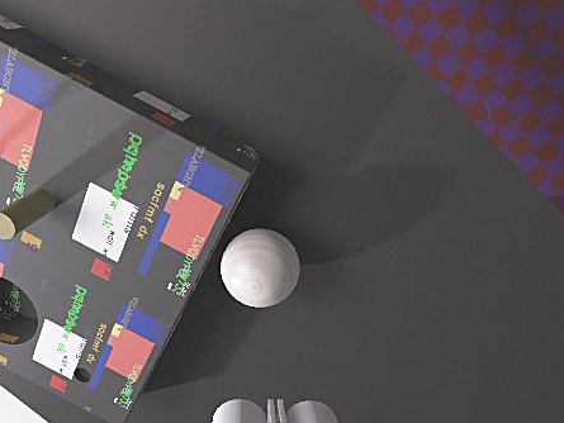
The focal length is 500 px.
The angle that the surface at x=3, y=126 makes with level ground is 0°.
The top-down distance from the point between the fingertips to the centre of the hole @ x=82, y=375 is 19 cm.
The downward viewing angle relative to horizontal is 67°.
